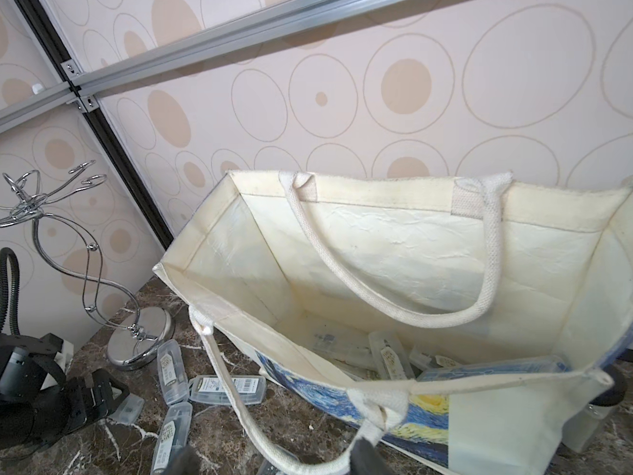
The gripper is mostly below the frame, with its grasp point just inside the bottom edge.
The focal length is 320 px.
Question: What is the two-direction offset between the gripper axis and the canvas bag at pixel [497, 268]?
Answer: 181 millimeters right and 25 millimeters down

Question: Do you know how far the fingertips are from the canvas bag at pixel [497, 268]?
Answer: 254 millimeters

